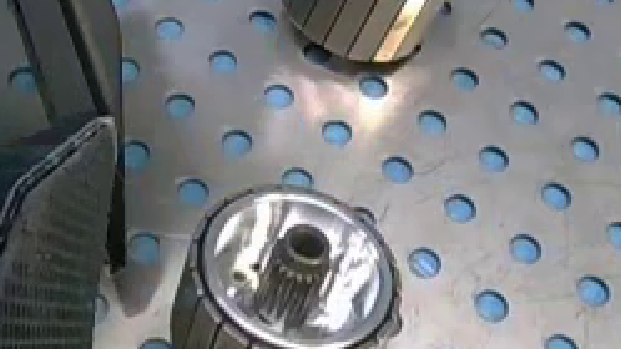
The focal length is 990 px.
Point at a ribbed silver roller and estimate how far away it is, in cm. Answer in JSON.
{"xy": [285, 307], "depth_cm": 16.5}
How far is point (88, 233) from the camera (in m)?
0.092
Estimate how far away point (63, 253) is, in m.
0.084
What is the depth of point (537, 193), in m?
0.207
